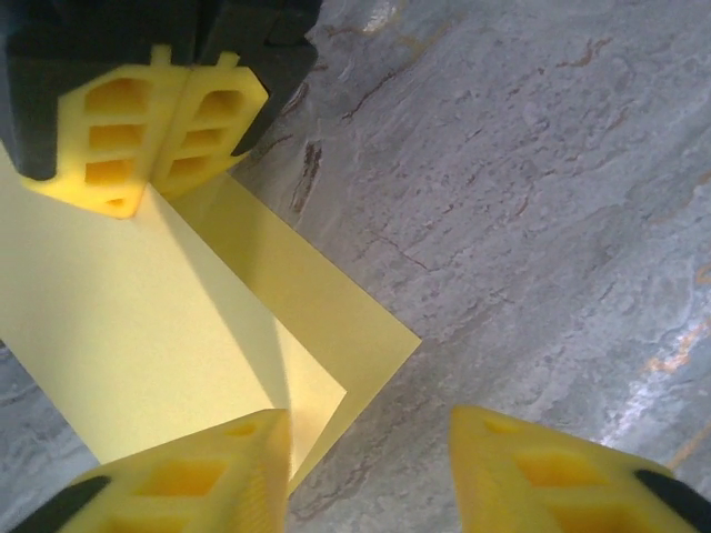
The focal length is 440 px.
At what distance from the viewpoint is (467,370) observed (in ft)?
0.41

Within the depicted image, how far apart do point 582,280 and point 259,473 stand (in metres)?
0.10

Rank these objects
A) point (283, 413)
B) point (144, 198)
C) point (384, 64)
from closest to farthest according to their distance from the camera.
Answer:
point (283, 413)
point (144, 198)
point (384, 64)

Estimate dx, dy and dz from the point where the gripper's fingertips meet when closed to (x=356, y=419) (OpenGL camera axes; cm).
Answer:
(-0.3, -1.1, -3.8)

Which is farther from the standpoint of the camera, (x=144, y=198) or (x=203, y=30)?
(x=144, y=198)

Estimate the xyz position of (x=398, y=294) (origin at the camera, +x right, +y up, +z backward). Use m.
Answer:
(0.011, -0.008, -0.131)

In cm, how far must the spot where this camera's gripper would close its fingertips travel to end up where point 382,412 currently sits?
3.8

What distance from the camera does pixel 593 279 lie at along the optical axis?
0.395 feet

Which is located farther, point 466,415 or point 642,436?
point 642,436

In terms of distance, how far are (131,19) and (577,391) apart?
129mm

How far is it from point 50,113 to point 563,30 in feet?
0.43

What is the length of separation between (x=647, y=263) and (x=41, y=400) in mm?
202

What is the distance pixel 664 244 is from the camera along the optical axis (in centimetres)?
11.8

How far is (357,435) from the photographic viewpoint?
5.14 inches

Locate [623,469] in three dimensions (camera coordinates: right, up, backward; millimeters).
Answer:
(39, -30, -64)

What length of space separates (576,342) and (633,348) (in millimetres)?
15

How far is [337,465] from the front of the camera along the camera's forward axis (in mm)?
131

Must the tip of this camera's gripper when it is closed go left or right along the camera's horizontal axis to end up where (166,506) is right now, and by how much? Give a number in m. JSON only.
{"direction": "left", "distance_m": 0.028}

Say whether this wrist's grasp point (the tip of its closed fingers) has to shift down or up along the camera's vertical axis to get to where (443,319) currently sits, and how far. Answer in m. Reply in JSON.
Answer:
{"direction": "up", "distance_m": 0.020}

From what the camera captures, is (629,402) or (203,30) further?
(629,402)

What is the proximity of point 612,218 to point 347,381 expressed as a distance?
0.09 meters

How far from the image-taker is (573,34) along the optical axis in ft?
0.42

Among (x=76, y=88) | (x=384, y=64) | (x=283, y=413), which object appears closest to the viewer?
(x=76, y=88)

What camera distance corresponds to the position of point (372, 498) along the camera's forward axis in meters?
0.13

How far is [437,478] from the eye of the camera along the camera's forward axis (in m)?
0.12

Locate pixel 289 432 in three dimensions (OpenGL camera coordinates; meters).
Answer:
(-0.015, -0.035, -0.092)

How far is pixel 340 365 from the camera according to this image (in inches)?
4.99
